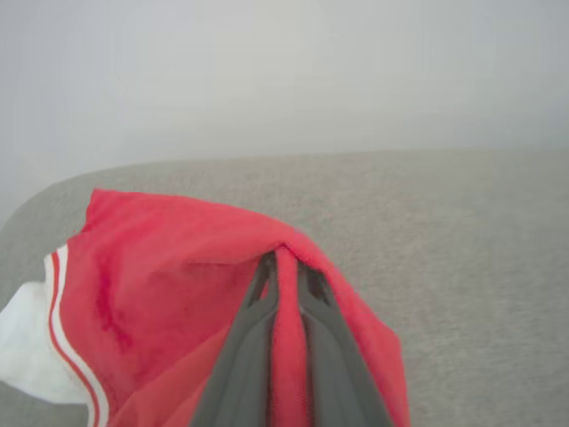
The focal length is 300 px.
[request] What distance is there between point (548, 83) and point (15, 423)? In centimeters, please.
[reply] 65.4
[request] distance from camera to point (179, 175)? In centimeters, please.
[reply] 28.7
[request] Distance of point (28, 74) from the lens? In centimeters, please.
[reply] 38.9
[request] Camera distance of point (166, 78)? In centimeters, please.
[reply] 39.9
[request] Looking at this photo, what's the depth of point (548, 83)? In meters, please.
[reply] 0.412
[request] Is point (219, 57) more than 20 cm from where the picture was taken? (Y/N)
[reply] Y
